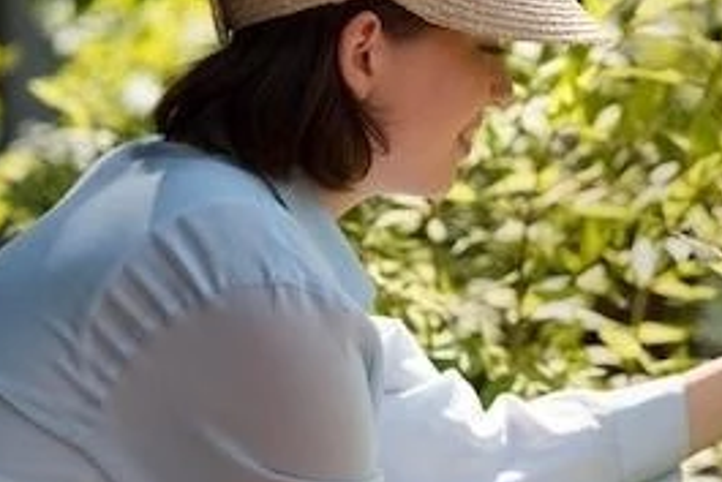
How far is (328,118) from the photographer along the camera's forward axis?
4.07m

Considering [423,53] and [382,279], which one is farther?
[382,279]

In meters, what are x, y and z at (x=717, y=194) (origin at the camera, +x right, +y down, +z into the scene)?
(0.36, -0.05, 5.43)

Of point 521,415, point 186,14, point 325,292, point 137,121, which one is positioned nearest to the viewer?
point 325,292

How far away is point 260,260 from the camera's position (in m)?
3.86

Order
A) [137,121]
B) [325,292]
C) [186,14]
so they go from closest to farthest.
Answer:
1. [325,292]
2. [137,121]
3. [186,14]

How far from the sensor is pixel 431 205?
220 inches

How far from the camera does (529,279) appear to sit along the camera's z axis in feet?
18.2

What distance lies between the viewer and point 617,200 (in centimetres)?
553

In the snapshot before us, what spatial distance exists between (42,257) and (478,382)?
1.38 m

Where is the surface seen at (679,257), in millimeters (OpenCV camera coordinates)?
(289, 15, 4860)

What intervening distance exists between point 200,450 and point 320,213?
38 cm

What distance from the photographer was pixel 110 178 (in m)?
4.05

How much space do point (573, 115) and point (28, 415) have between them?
1.69 m

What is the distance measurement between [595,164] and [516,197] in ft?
0.30

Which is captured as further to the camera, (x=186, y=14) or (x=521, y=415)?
(x=186, y=14)

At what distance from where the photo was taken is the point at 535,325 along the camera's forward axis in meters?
5.55

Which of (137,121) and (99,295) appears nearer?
(99,295)

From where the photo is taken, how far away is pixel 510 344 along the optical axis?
5498 millimetres

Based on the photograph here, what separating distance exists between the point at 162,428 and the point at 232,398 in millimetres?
62

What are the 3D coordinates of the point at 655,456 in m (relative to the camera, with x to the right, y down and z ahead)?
(0.26, 0.19, 4.76)

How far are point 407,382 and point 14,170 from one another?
2936 mm

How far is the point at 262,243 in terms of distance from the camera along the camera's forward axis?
3.88 metres
